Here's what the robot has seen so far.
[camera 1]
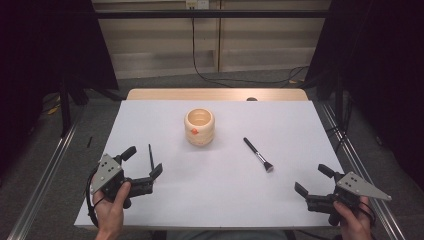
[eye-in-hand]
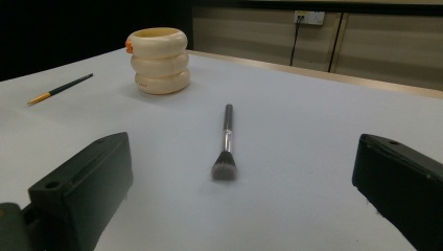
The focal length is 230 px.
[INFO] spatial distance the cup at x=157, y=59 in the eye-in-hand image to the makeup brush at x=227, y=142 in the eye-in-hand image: 7.6 in
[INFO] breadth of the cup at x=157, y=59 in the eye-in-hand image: 3.9 in
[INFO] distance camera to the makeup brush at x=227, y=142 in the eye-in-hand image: 10.8 in
